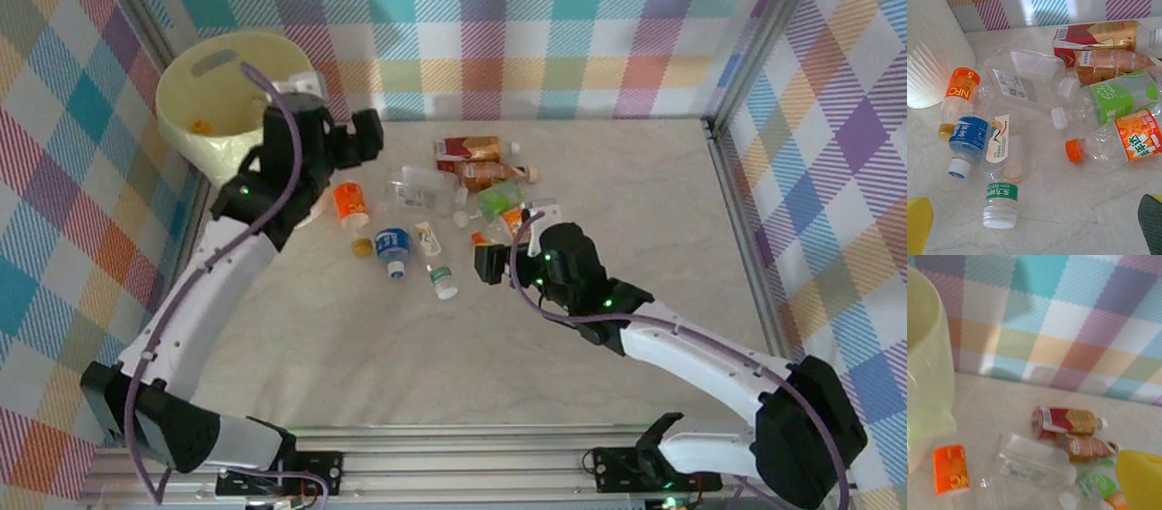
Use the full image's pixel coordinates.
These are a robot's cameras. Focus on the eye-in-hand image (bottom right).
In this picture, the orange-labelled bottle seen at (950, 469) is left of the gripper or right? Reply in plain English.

To line up with the orange-labelled bottle seen at (950, 469), the gripper must shift left.

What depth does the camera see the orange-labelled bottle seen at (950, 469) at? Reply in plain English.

The orange-labelled bottle seen at (950, 469) sits 35.7 centimeters from the camera.

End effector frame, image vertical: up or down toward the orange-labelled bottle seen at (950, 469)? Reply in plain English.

Pointing the TCP at the orange-labelled bottle seen at (950, 469) means moving it in the image down.

